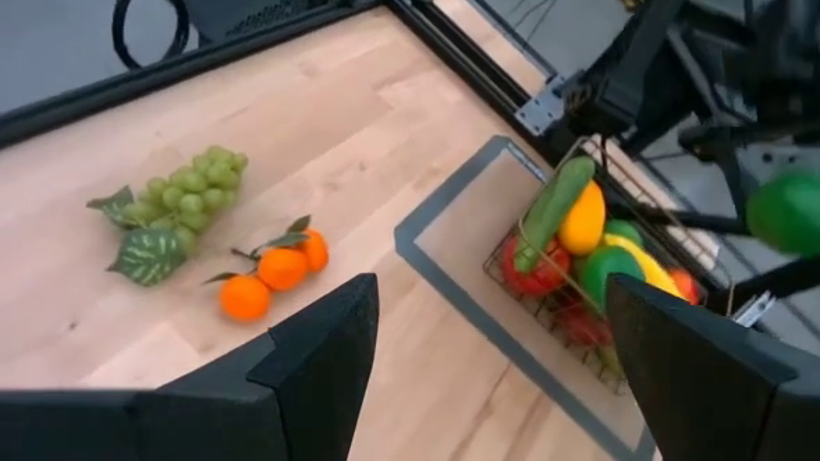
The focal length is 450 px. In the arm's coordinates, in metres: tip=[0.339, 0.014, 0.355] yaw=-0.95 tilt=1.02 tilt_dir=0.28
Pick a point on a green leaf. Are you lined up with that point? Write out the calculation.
Green leaf: at (149, 259)
Where the gripper would land if lowered straight down: (255, 445)
Gap right in the picture ≈ -0.119 m
Gap up in the picture ≈ 0.129 m
Picture right, in the arm's axes = (cos(yaw), sin(yaw)) = (cos(-0.95), sin(-0.95)) = (0.582, -0.813)
Picture up, in the arm's axes = (-sin(yaw), cos(yaw)) = (0.813, 0.582)
Move = gap right × picture right + gap up × picture up = -0.119 × (0.582, -0.813) + 0.129 × (0.813, 0.582) = (0.036, 0.172) m
Goal = tip + move = (0.339, 0.014) + (0.036, 0.172) = (0.375, 0.186) m
Distance to move = √(0.036² + 0.172²) = 0.176 m
Lined up (within 0.02 m)? 0.176 ≥ 0.02, so no
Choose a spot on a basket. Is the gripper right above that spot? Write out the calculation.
Basket: at (561, 307)
Where the gripper would land if lowered straight down: (255, 445)
Gap right in the picture ≈ 0.291 m
Gap up in the picture ≈ 0.153 m
Picture right, in the arm's axes = (cos(yaw), sin(yaw)) = (cos(-0.95), sin(-0.95)) = (0.582, -0.813)
Picture up, in the arm's axes = (-sin(yaw), cos(yaw)) = (0.813, 0.582)
Move = gap right × picture right + gap up × picture up = 0.291 × (0.582, -0.813) + 0.153 × (0.813, 0.582) = (0.294, -0.148) m
Goal = tip + move = (0.339, 0.014) + (0.294, -0.148) = (0.633, -0.134) m
Distance to move = √(0.294² + (-0.148)²) = 0.329 m
Lined up (within 0.02 m)? 0.329 ≥ 0.02, so no
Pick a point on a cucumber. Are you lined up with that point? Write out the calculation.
Cucumber: at (561, 191)
Where the gripper would land if lowered straight down: (255, 445)
Gap right in the picture ≈ 0.251 m
Gap up in the picture ≈ 0.260 m
Picture right, in the arm's axes = (cos(yaw), sin(yaw)) = (cos(-0.95), sin(-0.95)) = (0.582, -0.813)
Picture up, in the arm's axes = (-sin(yaw), cos(yaw)) = (0.813, 0.582)
Move = gap right × picture right + gap up × picture up = 0.251 × (0.582, -0.813) + 0.260 × (0.813, 0.582) = (0.357, -0.053) m
Goal = tip + move = (0.339, 0.014) + (0.357, -0.053) = (0.696, -0.039) m
Distance to move = √(0.357² + (-0.053)²) = 0.361 m
Lined up (within 0.02 m)? 0.361 ≥ 0.02, so no
